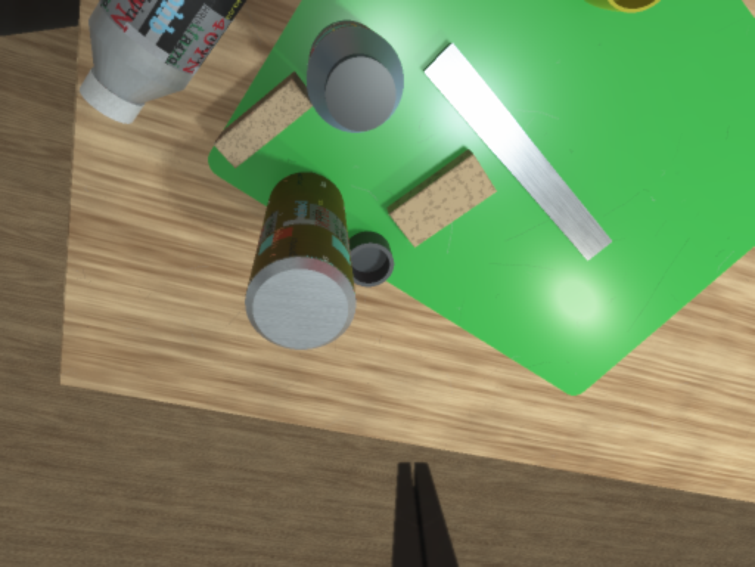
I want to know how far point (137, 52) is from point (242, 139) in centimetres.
7cm

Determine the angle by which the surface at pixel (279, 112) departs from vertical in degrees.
90°

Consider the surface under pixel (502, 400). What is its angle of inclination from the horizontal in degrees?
0°

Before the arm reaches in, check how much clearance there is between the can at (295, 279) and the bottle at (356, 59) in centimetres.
5cm

